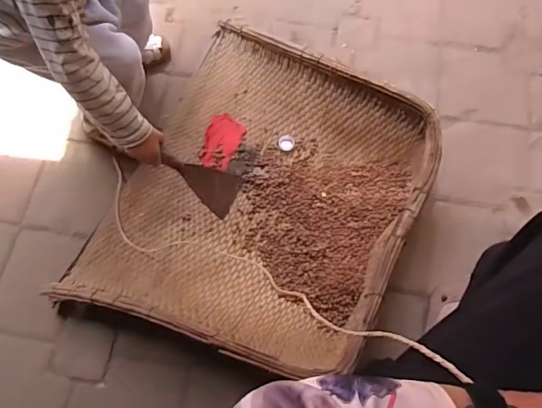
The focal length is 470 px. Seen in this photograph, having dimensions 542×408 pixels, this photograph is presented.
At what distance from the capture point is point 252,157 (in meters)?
1.002

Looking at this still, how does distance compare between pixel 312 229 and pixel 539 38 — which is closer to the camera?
pixel 312 229

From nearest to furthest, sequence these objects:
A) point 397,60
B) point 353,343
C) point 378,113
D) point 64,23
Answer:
point 64,23 → point 353,343 → point 378,113 → point 397,60

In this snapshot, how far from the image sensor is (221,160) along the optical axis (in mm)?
993

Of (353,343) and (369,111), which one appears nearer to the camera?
(353,343)

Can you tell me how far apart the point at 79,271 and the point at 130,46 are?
417 millimetres

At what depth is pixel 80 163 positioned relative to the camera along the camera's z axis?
1029 mm

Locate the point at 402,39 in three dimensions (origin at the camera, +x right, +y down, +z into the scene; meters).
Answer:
(0.326, -0.405, 1.169)

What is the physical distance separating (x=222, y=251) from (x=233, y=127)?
11.10 inches

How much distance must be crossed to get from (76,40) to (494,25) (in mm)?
1097

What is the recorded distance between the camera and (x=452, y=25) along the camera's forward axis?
129.1 centimetres

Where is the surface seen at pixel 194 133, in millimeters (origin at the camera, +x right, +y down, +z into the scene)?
(-163, -149, 1004)

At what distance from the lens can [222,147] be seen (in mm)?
1007

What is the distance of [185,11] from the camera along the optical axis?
118.8 cm

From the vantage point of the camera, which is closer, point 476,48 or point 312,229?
point 312,229

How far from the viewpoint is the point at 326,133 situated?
3.320ft

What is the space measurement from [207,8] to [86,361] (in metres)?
0.868

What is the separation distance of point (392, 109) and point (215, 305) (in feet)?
1.671

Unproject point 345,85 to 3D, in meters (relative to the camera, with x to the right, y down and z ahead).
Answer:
(0.153, -0.244, 0.970)

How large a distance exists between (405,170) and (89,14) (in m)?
0.658

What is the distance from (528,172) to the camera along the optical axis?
3.424ft

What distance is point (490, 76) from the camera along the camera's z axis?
112.3 cm

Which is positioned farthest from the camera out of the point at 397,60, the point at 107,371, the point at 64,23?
the point at 397,60
